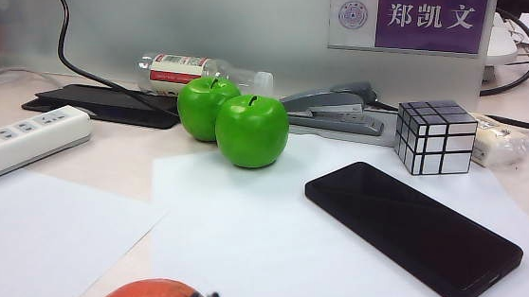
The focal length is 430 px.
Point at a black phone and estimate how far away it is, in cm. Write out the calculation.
Location: (411, 230)
Edges: (313, 179), (497, 281)
Apparent span = √((497 - 313)² + (281 - 179)²) = 210 px
Physical span ≈ 16.9 cm
Depth = focal length · physical span / apparent span = 430 · 16.9 / 210 = 34.6 cm
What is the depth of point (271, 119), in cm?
43.8
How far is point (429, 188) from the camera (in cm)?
41.9
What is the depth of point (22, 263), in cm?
35.4
